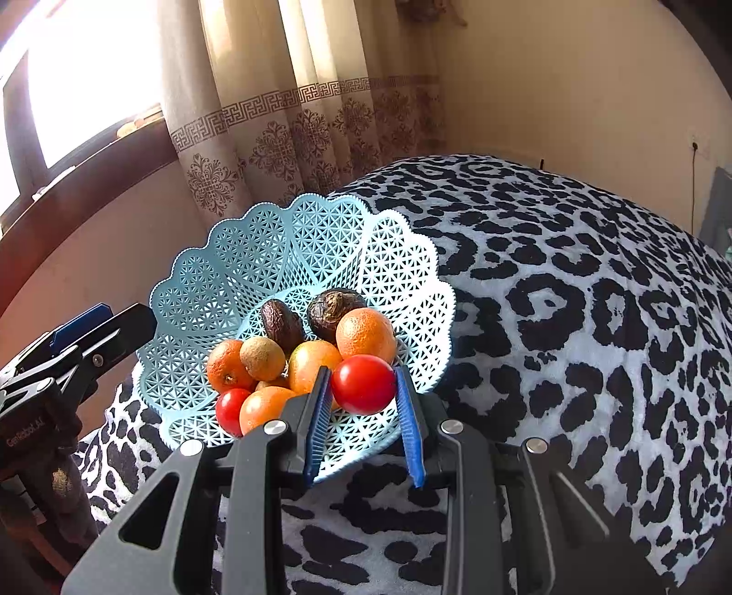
> How much distance lies between the spot at pixel (207, 127) and the spot at pixel (600, 331), point to point, in cm?
64.6 centimeters.
> How far is the spot at pixel (207, 127) from where the picture was taken, in cm?
39.9 centimeters.
> Estimate the camera's range to the spot at pixel (360, 231). Give it in cm.
22.4 centimeters.
> Camera distance of the spot at pixel (259, 214), in cm?
23.1 centimeters.
